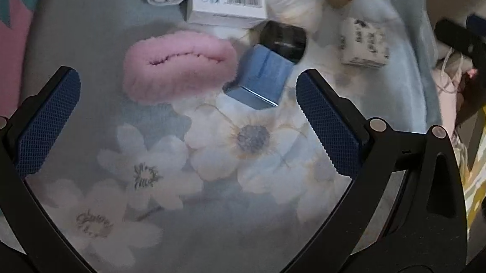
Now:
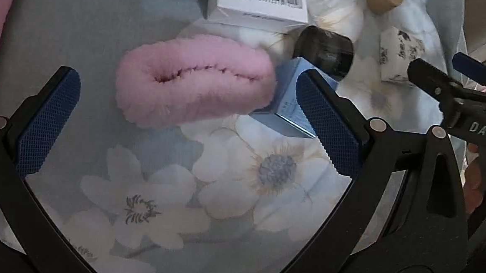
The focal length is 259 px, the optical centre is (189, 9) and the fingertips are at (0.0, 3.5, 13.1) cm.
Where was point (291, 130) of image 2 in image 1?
[259, 101]
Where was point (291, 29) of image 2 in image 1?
[255, 25]
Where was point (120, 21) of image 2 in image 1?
[120, 27]
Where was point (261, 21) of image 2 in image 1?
[228, 19]
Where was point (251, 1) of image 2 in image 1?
[219, 5]
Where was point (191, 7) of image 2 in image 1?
[174, 12]
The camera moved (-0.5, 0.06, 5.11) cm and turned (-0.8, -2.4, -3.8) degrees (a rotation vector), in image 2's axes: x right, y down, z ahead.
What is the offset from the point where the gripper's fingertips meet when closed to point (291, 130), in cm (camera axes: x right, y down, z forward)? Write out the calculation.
In image 1: (259, 101)
Lens distortion: too large to triangulate
Depth by eye ≈ 13.9 cm
Right of the camera ≈ 6.4 cm
Down from the camera ≈ 7.5 cm
From the fingertips = (right, down, depth) - fingertips = (6.4, 7.5, 13.9) - (0.0, 3.5, 13.1) = (6.4, 4.0, 0.8) cm
Between the fingers? no
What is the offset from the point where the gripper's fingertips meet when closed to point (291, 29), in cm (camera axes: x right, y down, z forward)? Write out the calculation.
In image 1: (255, 25)
Lens distortion: too large to triangulate
Depth by eye ≈ 18.7 cm
Right of the camera ≈ 7.8 cm
Down from the camera ≈ 1.6 cm
From the fingertips = (right, down, depth) - fingertips = (7.8, 1.6, 18.7) - (0.0, 3.5, 13.1) = (7.8, -1.9, 5.6) cm
Between the fingers? no
